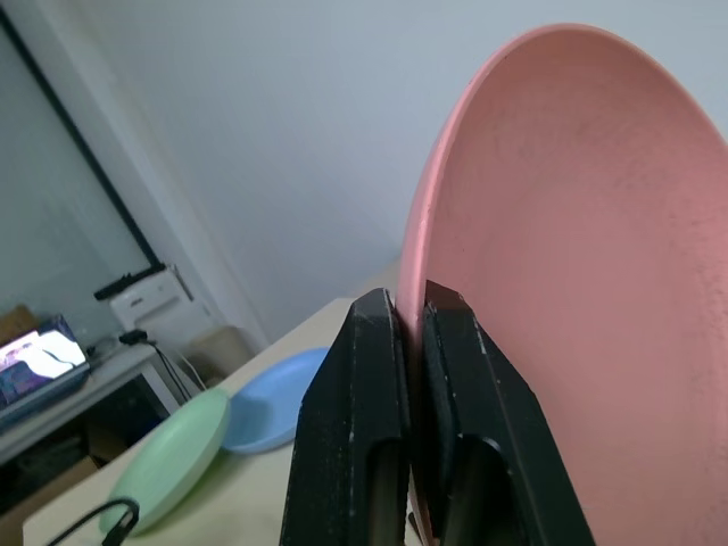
Between point (504,205) and point (488,269), how far is it? (in inches)
0.9

Camera-wise, point (697,192) or point (395,361), which is closer?
point (395,361)

Please estimate how far point (530,225) lies from point (697,192). (in inches)
3.6

Estimate the distance from the camera to point (504,205). (in inches)
5.3

